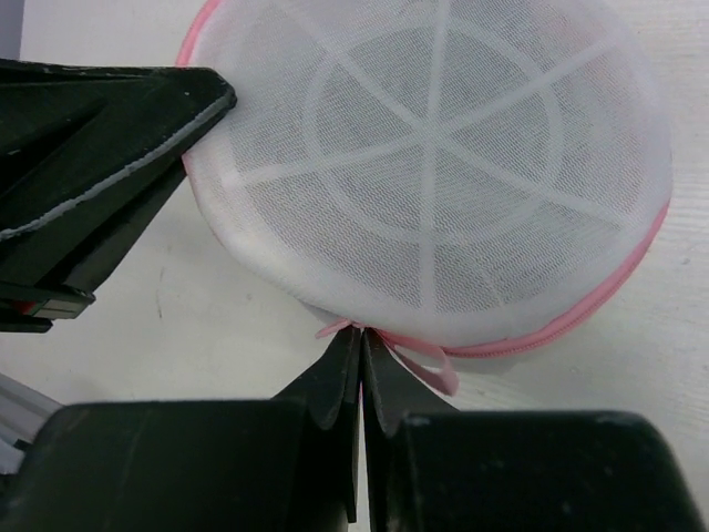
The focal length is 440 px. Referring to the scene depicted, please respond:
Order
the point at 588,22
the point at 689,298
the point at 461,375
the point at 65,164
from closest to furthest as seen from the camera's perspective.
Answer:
the point at 65,164 → the point at 588,22 → the point at 689,298 → the point at 461,375

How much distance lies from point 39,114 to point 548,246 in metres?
0.148

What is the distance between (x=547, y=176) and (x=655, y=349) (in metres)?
0.131

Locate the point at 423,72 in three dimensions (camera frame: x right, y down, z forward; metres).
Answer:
(0.019, -0.064, 0.138)

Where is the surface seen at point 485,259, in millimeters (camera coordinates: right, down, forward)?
(35, -4, 125)

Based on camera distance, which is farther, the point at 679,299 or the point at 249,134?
the point at 679,299

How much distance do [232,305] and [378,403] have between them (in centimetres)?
26.5

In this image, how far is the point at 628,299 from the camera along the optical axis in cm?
21.0

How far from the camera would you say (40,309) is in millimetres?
132

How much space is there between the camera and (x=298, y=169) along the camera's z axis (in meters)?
0.129

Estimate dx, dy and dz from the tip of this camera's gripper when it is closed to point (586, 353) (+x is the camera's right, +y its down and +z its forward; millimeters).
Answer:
(114, 22, 69)

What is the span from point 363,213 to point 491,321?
0.158ft

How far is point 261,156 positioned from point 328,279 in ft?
0.139

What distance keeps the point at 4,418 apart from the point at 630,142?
0.600m

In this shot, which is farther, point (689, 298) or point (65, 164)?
point (689, 298)

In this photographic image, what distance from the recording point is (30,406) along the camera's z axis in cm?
44.0

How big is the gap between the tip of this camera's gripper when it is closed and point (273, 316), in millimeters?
171

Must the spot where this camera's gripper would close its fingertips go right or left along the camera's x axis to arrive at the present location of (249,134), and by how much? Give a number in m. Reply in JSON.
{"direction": "left", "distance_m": 0.033}

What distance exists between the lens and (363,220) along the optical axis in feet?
0.416

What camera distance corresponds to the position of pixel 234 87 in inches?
5.31

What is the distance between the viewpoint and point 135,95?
0.126 m

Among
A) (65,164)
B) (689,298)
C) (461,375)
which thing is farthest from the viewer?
(461,375)

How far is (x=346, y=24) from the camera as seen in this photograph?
0.460 ft

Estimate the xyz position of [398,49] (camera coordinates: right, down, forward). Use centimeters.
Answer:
(1.1, -7.2, 13.9)

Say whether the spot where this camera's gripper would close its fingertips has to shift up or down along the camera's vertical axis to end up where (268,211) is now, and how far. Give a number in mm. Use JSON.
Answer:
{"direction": "up", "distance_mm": 36}

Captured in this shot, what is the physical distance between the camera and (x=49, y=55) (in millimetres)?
443

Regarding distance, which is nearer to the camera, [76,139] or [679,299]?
[76,139]
